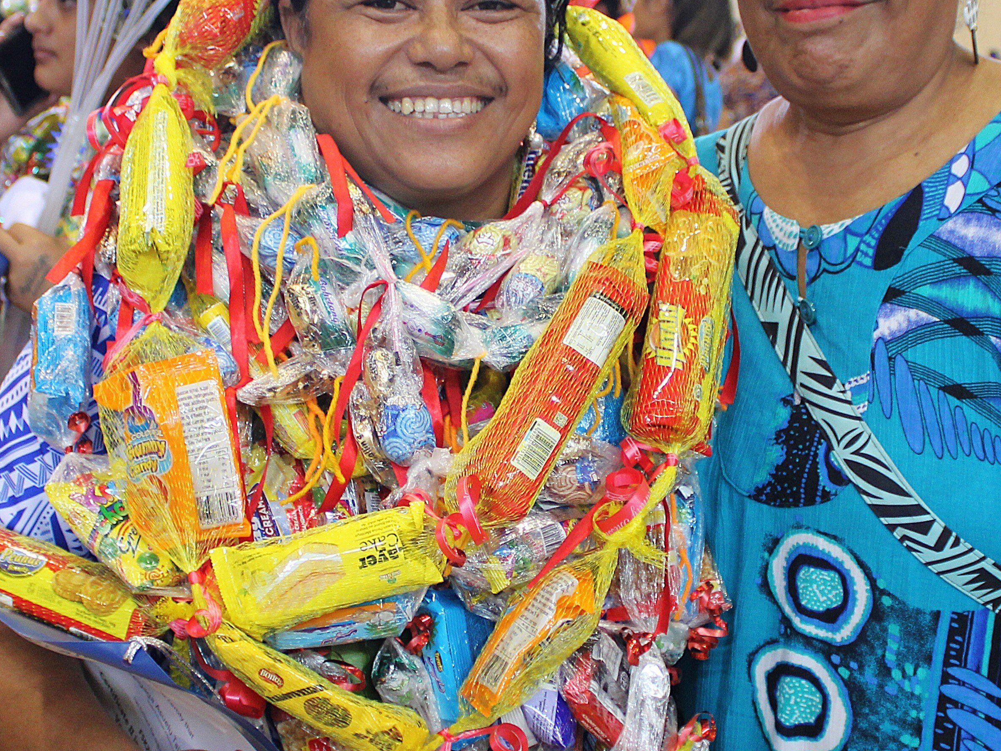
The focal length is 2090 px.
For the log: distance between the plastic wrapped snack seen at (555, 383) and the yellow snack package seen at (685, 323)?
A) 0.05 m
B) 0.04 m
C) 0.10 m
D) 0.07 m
C
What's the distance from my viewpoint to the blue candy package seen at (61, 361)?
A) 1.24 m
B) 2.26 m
A
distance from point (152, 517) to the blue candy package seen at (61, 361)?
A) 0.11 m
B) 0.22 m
A
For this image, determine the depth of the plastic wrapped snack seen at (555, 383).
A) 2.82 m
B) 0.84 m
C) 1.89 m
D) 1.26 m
D
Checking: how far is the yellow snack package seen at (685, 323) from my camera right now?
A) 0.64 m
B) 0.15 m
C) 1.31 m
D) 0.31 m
C
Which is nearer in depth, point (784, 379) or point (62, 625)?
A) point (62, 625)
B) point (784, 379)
A
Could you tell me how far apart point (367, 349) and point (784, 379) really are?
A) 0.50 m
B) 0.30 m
B
